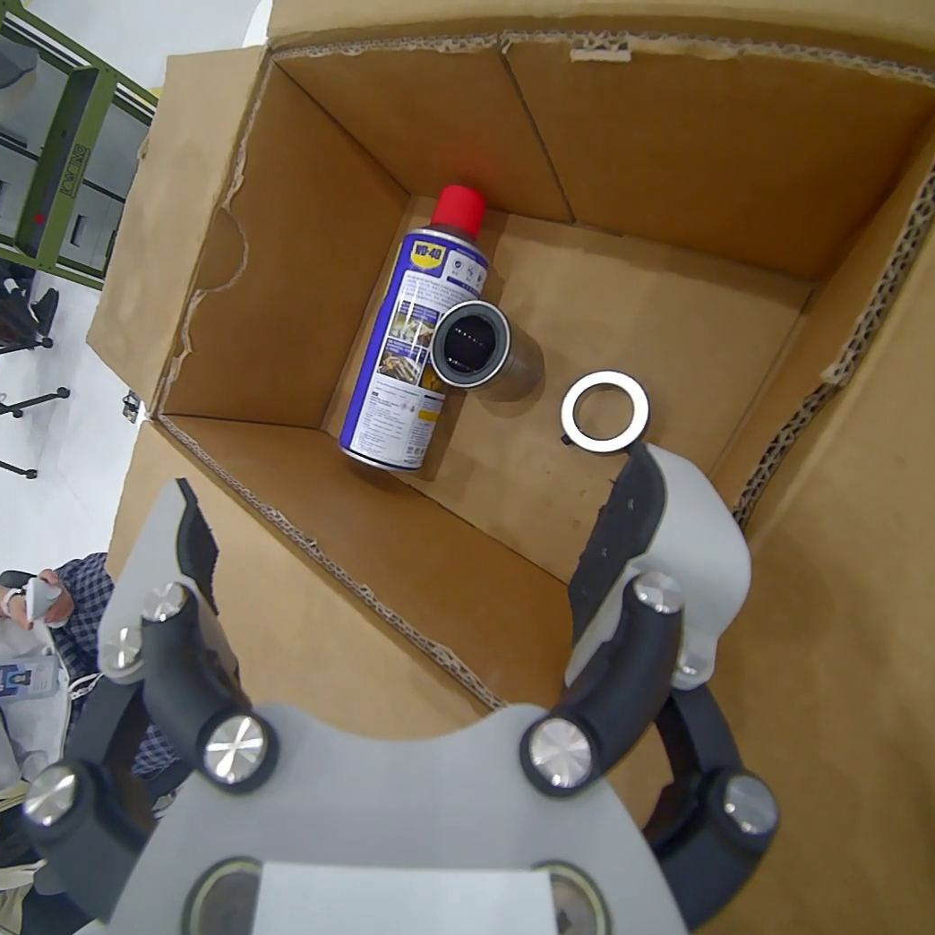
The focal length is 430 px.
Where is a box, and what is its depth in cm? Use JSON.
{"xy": [764, 221], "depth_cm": 18.4}
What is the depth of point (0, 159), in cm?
115.6
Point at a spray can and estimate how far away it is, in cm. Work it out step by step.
Location: (437, 270)
Edge pixels: (373, 464), (468, 188)
Span in the image = sqrt((468 - 373)**2 + (464 - 188)**2) = 292 px
Physical span ~ 19.5 cm
Depth = focal length * physical span / span in the image = 430 * 19.5 / 292 = 28.7 cm
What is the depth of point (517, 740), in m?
0.057
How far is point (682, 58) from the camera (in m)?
0.125
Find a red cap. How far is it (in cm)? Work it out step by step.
Location: (461, 208)
Edge pixels: (438, 201), (482, 217)
Span in the image = sqrt((482 - 438)**2 + (217 - 201)**2) = 47 px
Physical span ~ 3.1 cm
Depth = focal length * physical span / span in the image = 430 * 3.1 / 47 = 28.4 cm
